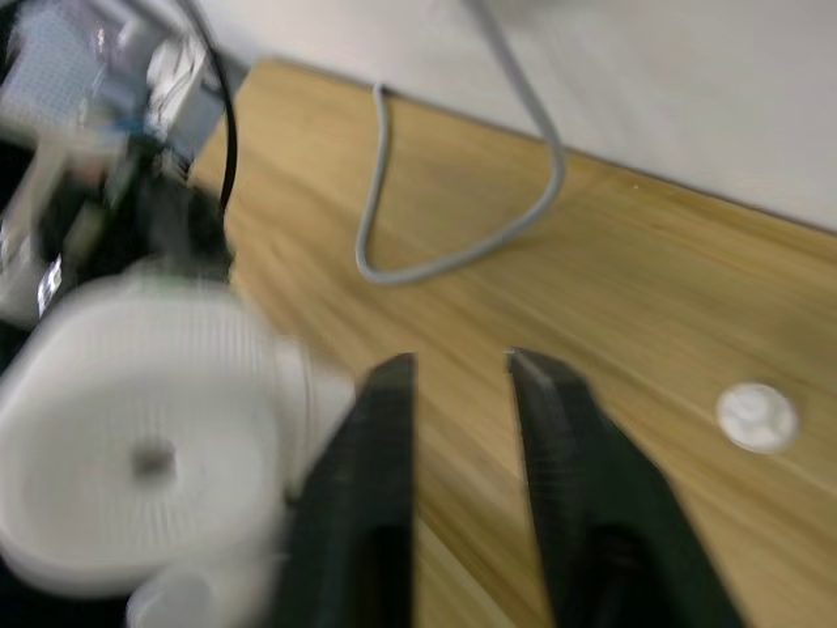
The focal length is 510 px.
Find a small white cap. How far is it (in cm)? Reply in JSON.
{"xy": [755, 415], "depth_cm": 22.5}
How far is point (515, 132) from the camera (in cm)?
36.3
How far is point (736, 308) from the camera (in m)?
0.245
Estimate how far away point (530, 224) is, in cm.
32.9
